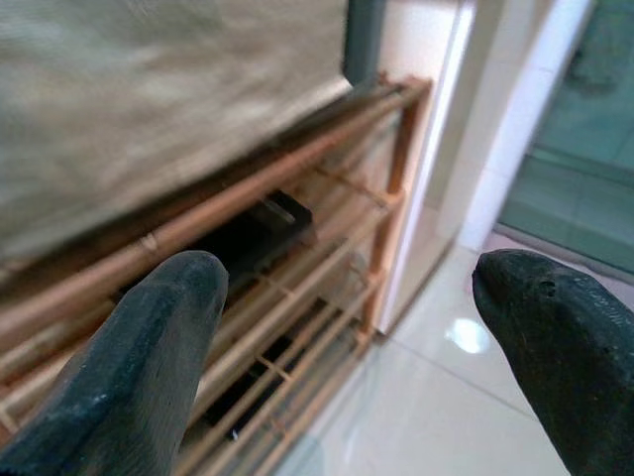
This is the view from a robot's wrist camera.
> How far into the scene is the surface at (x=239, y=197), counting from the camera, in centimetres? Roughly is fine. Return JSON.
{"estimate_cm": 31}
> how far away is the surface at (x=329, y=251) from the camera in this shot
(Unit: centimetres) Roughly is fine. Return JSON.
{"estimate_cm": 57}
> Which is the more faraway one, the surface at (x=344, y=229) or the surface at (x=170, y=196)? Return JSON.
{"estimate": "surface at (x=344, y=229)"}
